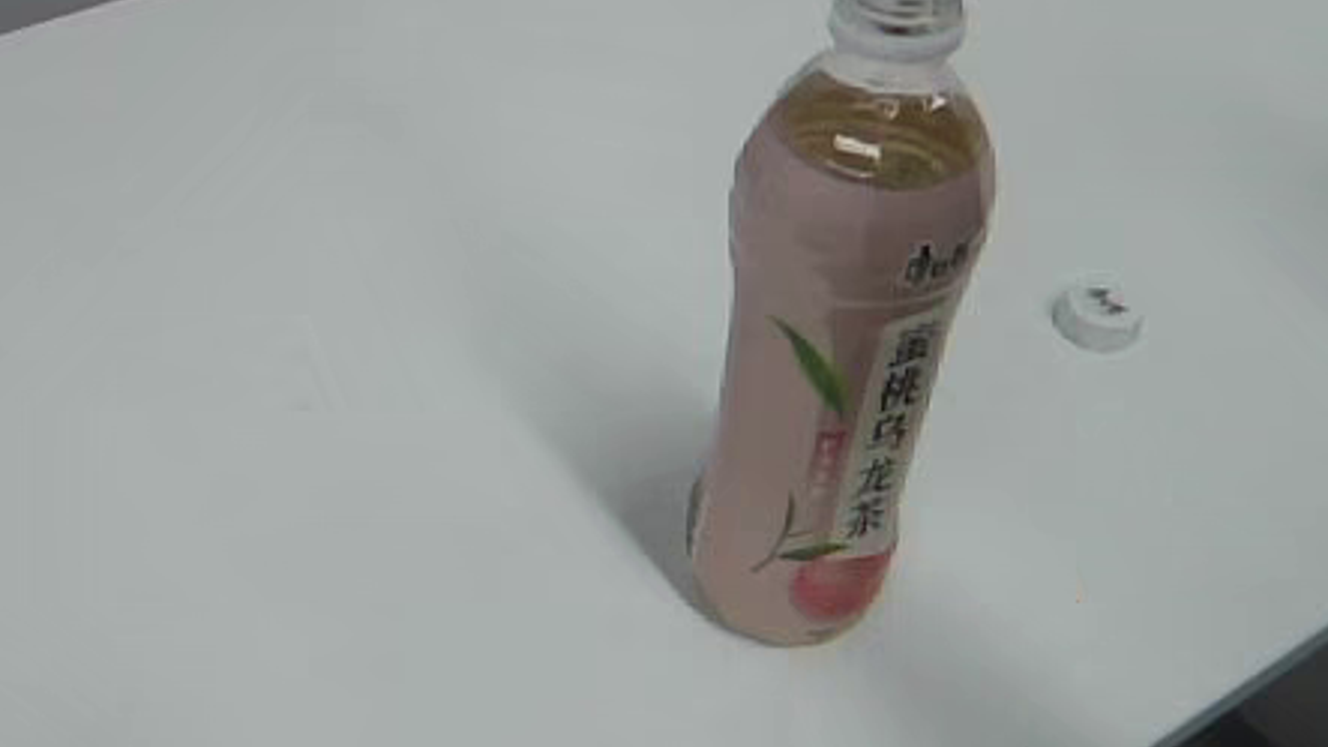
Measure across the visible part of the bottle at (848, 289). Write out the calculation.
Real span ~ 5.3 cm
Edge pixels: (734, 271), (953, 307)
Span in the image = sqrt((953 - 734)**2 + (307 - 271)**2) = 222 px
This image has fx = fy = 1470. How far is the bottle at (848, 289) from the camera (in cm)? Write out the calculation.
Distance = focal length * real span / span in the image = 1470 * 5.3 / 222 = 35.1 cm
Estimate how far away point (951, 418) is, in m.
0.514
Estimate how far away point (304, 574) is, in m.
0.470
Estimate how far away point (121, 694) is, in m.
0.439
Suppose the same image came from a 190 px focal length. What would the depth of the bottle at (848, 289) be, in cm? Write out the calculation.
Distance = focal length * real span / span in the image = 190 * 5.3 / 222 = 4.5 cm
